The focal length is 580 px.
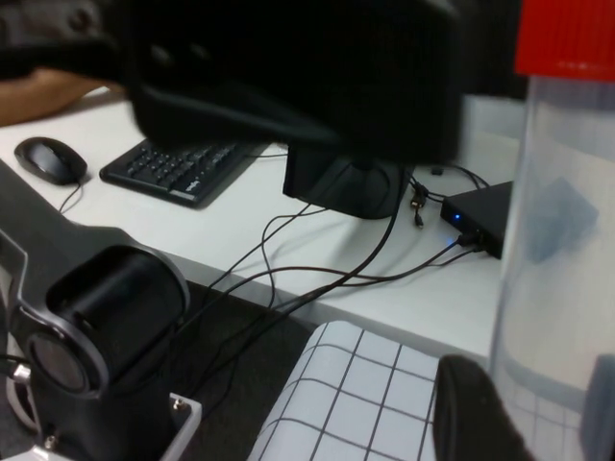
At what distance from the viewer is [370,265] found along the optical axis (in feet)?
2.08

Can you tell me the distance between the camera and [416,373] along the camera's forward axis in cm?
51.4

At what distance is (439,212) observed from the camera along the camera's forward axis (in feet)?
2.41

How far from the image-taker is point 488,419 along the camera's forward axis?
8.7cm

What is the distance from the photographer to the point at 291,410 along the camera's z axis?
46.8cm

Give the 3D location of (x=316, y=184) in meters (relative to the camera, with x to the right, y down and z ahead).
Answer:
(0.021, -0.065, 0.723)

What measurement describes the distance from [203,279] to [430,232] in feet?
0.91

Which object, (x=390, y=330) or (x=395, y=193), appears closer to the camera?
(x=390, y=330)

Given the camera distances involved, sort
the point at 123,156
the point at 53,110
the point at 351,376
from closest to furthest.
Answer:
1. the point at 351,376
2. the point at 123,156
3. the point at 53,110

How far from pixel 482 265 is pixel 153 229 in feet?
1.23

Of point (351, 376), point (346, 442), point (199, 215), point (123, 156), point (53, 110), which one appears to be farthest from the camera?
point (53, 110)

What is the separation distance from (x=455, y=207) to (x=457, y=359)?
615mm

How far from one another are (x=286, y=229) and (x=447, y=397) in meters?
0.59

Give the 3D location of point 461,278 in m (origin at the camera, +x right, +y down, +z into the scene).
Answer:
(0.175, 0.045, 0.629)

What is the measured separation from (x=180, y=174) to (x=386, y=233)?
274mm

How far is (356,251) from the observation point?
0.66 m

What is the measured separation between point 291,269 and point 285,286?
1.11 inches

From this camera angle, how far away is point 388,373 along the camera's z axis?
0.51m

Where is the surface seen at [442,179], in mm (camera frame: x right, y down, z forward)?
(200, -81, 816)

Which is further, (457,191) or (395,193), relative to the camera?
(457,191)

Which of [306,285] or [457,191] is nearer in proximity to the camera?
[306,285]

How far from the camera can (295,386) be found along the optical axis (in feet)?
1.61

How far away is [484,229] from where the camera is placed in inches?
26.14
